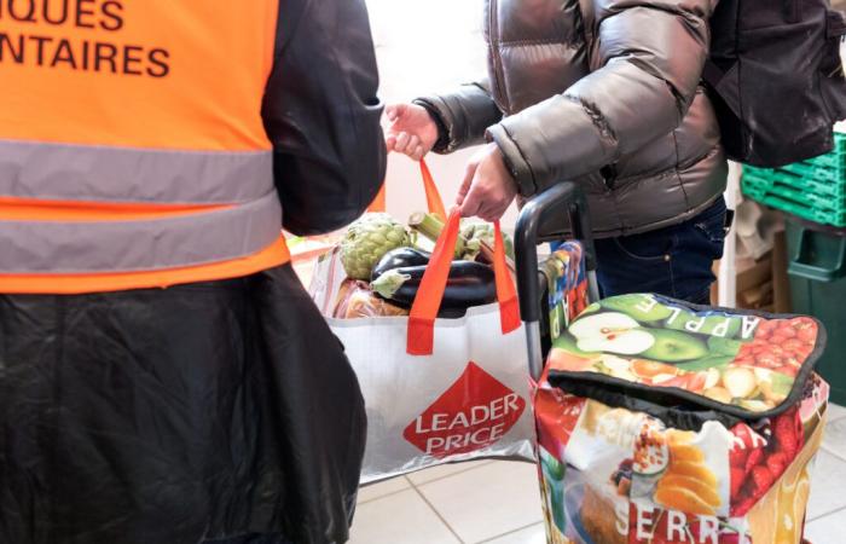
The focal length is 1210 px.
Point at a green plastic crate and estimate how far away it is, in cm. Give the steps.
Position in the image: (795, 195)
Edges: (745, 183), (845, 204)
Apparent size = sqrt((845 - 745)^2 + (204 - 183)^2) = 102 px
Real size ≈ 24.6 cm
Depth = focal length * real size / apparent size = 1210 * 24.6 / 102 = 291.8 cm
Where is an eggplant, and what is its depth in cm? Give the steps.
Position in the image: (457, 287)
Edges: (371, 285), (496, 287)
Apparent size = sqrt((496 - 371)^2 + (287 - 285)^2) = 125 px
Real size ≈ 22.1 cm
Depth = focal length * real size / apparent size = 1210 * 22.1 / 125 = 213.9 cm
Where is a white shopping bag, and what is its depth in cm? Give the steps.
Position in the image: (438, 372)
Edges: (336, 252), (488, 457)
Apparent size = sqrt((488 - 336)^2 + (457 - 252)^2) = 255 px
Real size ≈ 44.8 cm
Depth = focal length * real size / apparent size = 1210 * 44.8 / 255 = 212.6 cm
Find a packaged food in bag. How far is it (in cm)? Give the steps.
Position in the image: (363, 302)
Edges: (337, 296), (407, 313)
Apparent size = sqrt((407 - 337)^2 + (313 - 296)^2) = 72 px
Real size ≈ 12.9 cm
Depth = focal length * real size / apparent size = 1210 * 12.9 / 72 = 216.8 cm
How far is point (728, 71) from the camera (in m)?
1.920
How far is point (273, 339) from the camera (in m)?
1.517
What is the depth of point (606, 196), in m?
1.957
